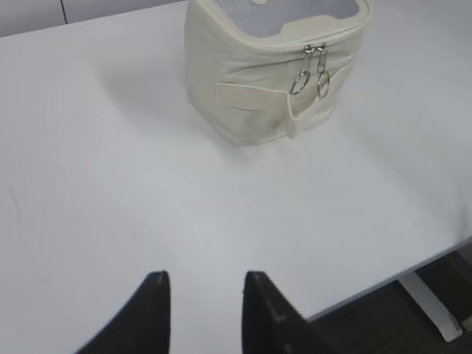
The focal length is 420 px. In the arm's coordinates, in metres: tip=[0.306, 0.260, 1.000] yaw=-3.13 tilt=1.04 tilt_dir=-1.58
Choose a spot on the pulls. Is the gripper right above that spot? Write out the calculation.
Pulls: at (299, 82)
Where the gripper would land: below the picture
Gap right in the picture ~ 0.111 m
Gap up in the picture ~ 0.319 m
Picture right, in the arm's axes = (cos(yaw), sin(yaw)) = (cos(-3.13), sin(-3.13)) = (-1.000, -0.012)
Picture up, in the arm's axes = (-sin(yaw), cos(yaw)) = (0.012, -1.000)
Move = gap right * picture right + gap up * picture up = 0.111 * (-1.000, -0.012) + 0.319 * (0.012, -1.000) = (-0.107, -0.320) m
Target = tip + move = (0.306, 0.260) + (-0.107, -0.320) = (0.199, -0.060) m
Distance to move = sqrt((-0.107)**2 + (-0.320)**2) = 0.337 m
Lined up (within 0.02 m)? 0.337 >= 0.02, so no
